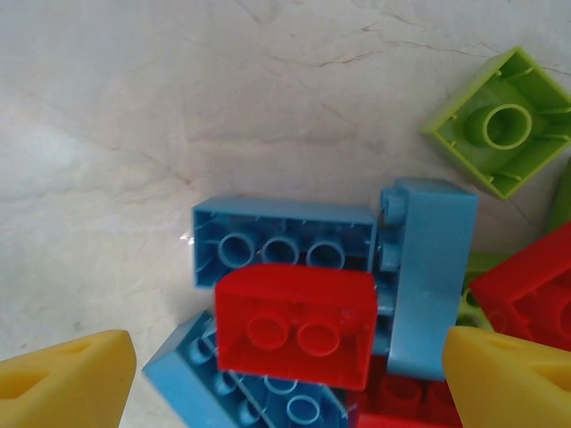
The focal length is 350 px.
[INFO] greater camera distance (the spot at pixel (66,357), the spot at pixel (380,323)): the spot at pixel (380,323)
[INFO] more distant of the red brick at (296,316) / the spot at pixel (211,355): the spot at pixel (211,355)
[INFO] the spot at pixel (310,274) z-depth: 11.2 cm
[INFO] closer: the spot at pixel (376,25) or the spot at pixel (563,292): the spot at pixel (563,292)
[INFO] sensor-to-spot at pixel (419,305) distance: 10.9 cm
